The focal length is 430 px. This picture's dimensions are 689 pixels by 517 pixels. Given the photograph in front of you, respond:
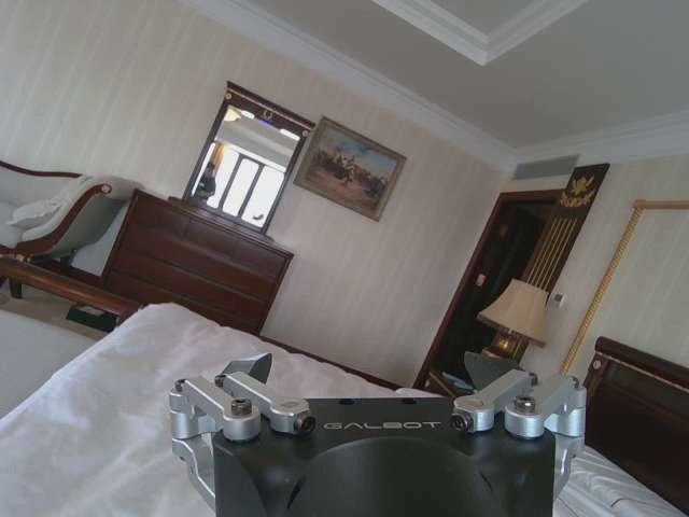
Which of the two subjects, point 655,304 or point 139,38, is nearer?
point 655,304

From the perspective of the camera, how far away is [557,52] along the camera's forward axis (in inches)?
91.11

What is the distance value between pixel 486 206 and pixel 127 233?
3.00 metres

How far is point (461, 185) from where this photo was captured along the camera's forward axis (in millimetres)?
3861

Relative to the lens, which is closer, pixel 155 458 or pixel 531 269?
pixel 155 458

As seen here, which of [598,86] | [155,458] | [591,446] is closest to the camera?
[155,458]

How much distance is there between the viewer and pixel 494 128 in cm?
360.6

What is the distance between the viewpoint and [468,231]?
3932 millimetres

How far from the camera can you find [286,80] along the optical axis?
3.43 meters

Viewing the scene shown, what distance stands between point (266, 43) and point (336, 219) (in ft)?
4.94

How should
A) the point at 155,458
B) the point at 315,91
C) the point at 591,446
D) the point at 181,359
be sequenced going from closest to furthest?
the point at 155,458
the point at 181,359
the point at 591,446
the point at 315,91

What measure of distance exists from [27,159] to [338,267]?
8.214 feet

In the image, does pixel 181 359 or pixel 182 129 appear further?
pixel 182 129

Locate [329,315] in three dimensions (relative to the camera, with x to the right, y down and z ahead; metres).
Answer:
(-0.143, 0.452, 3.754)

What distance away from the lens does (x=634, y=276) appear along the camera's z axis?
89.43 inches

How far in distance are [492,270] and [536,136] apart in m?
1.18

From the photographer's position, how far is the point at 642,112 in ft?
8.24

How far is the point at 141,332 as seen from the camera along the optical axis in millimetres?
1194

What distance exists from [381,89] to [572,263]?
6.751 feet

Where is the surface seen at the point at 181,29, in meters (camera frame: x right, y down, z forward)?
(-1.261, -1.791, 3.224)

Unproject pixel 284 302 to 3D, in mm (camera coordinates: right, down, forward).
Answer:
(-527, 329, 3650)

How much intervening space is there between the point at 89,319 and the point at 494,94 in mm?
3118

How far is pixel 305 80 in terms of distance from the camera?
3463 millimetres
